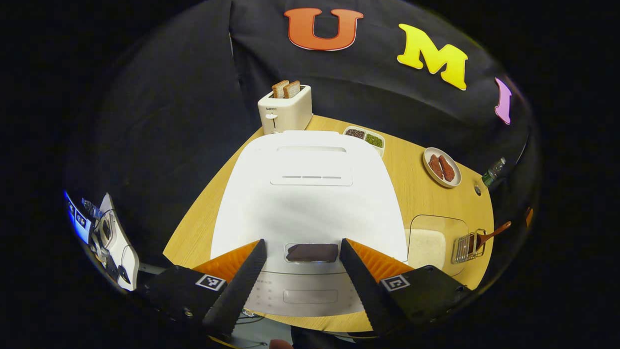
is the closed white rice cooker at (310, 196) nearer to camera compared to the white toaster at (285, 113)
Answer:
Yes.
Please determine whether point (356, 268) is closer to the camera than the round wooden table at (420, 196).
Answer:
Yes.
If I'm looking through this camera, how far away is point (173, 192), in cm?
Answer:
59.4 cm.
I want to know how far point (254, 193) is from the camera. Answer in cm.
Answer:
17.7 cm.
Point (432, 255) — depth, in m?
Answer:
0.241 m.
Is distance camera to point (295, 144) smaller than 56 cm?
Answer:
Yes.
